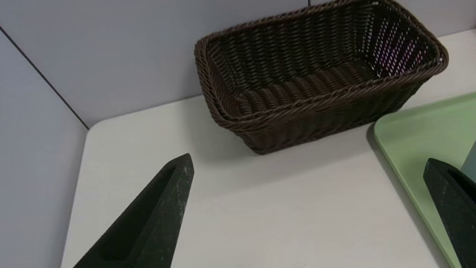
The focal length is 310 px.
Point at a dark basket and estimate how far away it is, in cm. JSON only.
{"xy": [315, 68], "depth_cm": 51.9}
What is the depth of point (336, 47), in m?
0.506
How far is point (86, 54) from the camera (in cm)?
44.0
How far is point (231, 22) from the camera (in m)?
0.457
